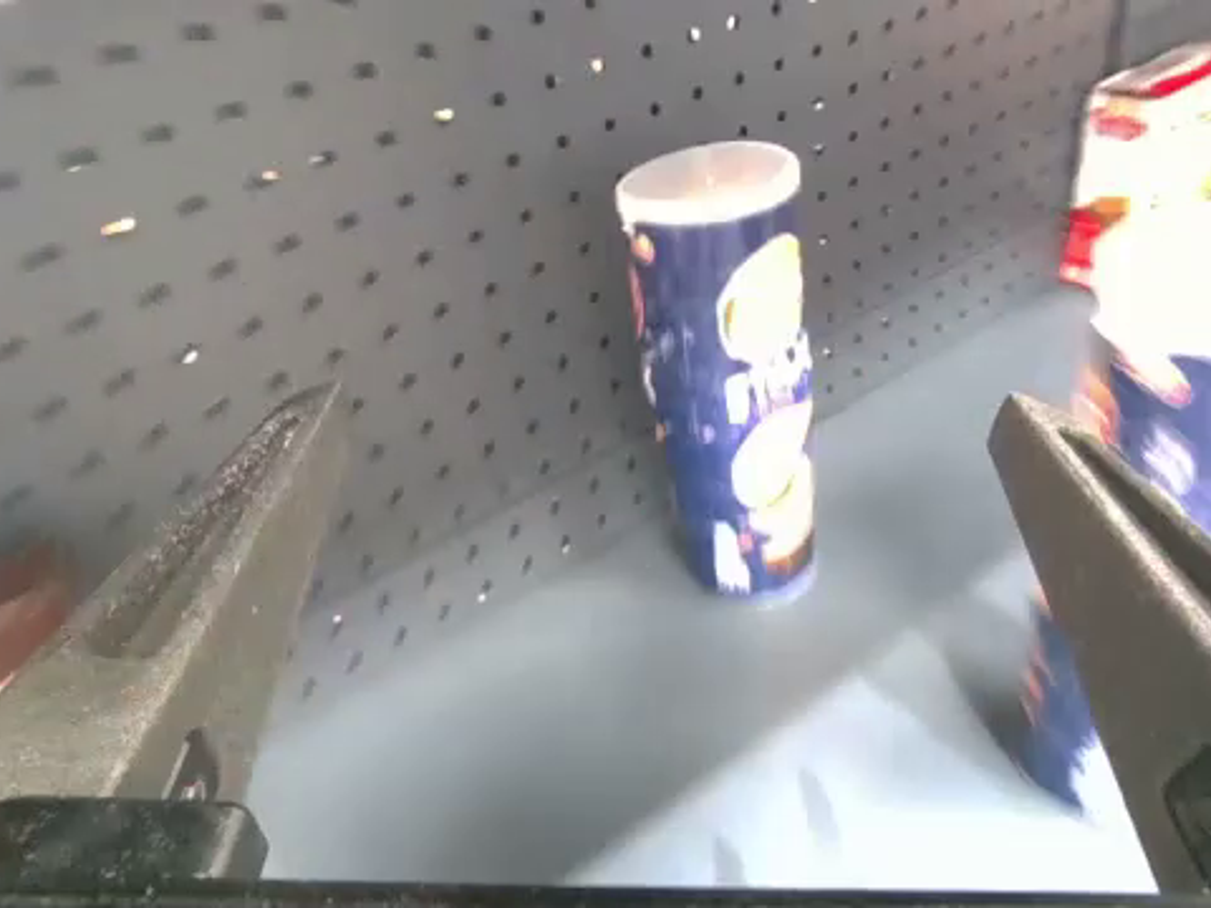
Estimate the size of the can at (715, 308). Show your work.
Physical size ≈ 20.9 cm
Edge pixels: (705, 148), (735, 594)
Apparent size = √((735 − 705)² + (594 − 148)²) = 447 px
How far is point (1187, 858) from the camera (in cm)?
7.8
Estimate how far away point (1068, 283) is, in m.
0.630
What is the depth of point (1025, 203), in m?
0.567
